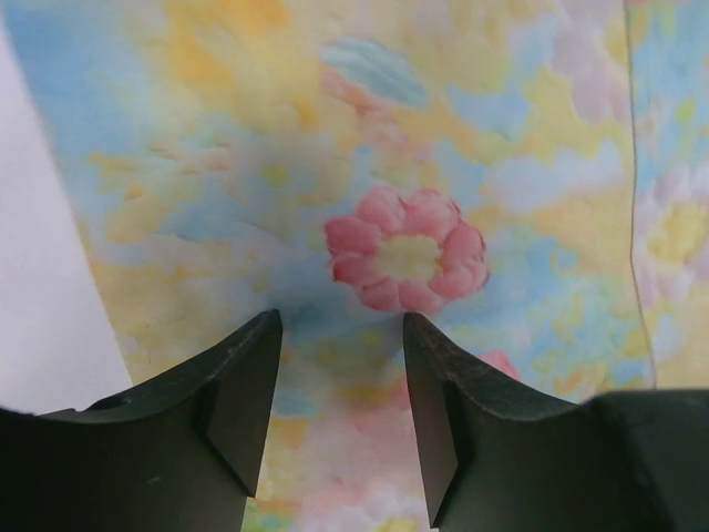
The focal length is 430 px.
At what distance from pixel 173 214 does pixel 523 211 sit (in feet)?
0.40

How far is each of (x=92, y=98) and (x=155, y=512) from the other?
4.75 inches

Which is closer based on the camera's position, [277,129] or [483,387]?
[483,387]

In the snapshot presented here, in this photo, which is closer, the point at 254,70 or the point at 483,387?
the point at 483,387

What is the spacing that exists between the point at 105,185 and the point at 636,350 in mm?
203

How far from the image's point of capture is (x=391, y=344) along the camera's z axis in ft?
0.54

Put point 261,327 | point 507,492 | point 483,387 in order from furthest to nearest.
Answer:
point 261,327 → point 483,387 → point 507,492

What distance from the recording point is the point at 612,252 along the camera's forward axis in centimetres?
15.4

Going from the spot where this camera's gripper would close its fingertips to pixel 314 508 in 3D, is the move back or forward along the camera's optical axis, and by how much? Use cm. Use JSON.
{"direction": "forward", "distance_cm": 2.7}

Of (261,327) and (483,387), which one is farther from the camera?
(261,327)

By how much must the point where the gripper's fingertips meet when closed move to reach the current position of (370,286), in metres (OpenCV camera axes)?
(0.011, -0.011, 0.009)

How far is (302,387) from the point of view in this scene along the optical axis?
0.493 feet

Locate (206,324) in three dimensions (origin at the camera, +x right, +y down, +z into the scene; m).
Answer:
(-0.055, 0.019, 0.156)

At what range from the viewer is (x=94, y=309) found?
0.487 ft

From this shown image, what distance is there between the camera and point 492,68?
0.449 feet

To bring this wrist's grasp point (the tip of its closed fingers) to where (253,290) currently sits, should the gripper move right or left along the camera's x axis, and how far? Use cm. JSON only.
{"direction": "left", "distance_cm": 3.1}

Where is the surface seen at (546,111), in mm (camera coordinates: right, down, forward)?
(63, -53, 142)

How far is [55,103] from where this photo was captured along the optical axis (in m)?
0.13

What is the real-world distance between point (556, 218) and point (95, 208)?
15.6 cm

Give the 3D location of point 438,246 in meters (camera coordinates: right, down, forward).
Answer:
(0.029, -0.009, 0.155)

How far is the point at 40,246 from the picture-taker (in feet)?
0.45

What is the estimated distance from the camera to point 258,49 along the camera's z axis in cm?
13.0

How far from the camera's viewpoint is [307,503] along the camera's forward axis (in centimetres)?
17.6

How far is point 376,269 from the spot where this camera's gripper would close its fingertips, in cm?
2.3

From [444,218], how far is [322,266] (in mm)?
46

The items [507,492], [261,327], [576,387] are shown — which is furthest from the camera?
[576,387]

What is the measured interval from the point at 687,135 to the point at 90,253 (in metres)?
0.20
